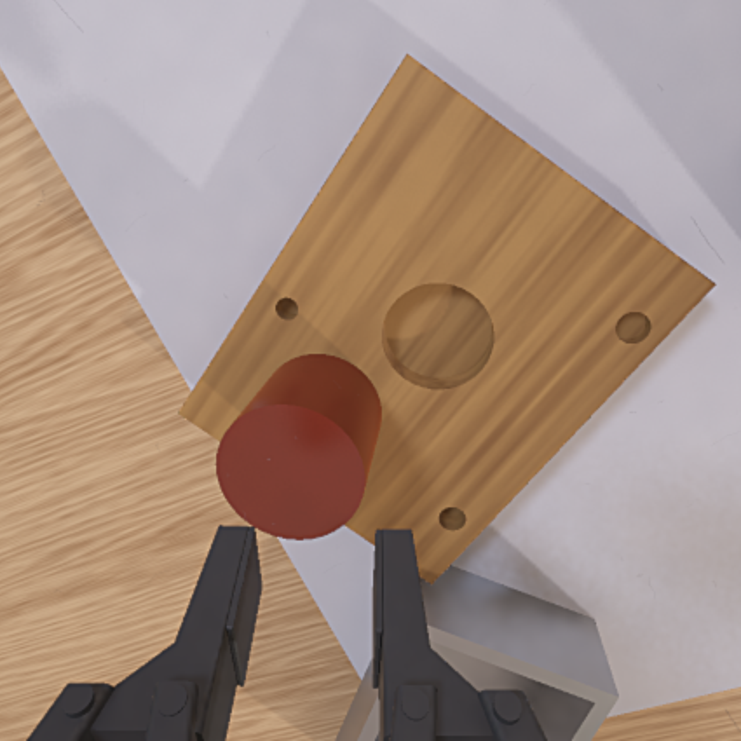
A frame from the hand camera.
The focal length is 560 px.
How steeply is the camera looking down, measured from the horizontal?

67 degrees

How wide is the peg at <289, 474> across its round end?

2 inches

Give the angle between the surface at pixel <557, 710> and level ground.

90 degrees

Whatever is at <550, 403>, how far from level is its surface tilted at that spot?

0 degrees

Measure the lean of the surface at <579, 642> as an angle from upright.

0 degrees

